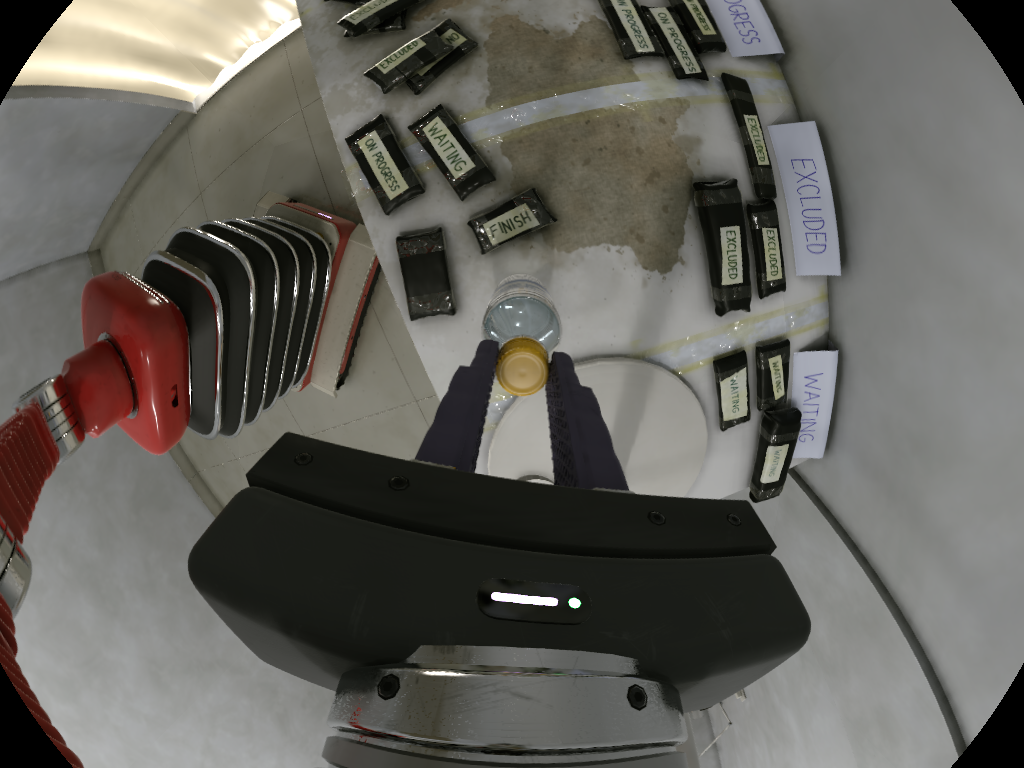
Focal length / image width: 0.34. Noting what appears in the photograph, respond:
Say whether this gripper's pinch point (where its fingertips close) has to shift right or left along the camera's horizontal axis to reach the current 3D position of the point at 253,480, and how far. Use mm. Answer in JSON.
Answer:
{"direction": "left", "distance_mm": 63}

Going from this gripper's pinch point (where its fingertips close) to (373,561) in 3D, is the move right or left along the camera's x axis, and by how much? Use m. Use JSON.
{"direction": "left", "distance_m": 0.030}

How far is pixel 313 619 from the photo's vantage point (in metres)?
0.04

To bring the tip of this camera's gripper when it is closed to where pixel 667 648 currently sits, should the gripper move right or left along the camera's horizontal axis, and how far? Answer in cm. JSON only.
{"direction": "right", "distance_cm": 1.9}

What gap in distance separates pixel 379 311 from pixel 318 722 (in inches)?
116.98

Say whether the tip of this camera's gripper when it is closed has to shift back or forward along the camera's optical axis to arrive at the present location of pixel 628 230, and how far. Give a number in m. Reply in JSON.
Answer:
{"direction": "forward", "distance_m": 0.148}

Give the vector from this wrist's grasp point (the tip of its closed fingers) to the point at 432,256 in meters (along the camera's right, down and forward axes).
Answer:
(-0.093, -0.127, 0.149)

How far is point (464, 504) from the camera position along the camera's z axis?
69mm

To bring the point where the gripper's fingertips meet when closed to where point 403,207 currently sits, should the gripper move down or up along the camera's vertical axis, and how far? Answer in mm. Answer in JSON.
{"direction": "up", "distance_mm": 188}

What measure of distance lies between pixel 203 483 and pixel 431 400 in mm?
1807

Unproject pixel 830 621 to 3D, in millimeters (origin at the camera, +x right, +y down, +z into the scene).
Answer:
(646, 482, 380)

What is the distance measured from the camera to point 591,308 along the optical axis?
0.40 metres

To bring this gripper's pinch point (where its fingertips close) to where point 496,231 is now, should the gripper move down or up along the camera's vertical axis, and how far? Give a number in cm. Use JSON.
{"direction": "up", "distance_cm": 15.0}

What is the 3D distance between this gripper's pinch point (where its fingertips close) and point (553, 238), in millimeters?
220

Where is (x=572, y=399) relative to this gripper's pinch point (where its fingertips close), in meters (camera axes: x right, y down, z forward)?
(0.019, 0.018, -0.062)

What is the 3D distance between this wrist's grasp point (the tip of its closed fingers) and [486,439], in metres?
0.28

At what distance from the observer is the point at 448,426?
4.46 inches

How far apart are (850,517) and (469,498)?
70.6cm

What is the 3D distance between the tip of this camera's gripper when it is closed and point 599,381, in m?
0.23

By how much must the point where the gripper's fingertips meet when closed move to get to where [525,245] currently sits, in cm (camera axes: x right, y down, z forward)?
(0.8, -14.2, 16.0)
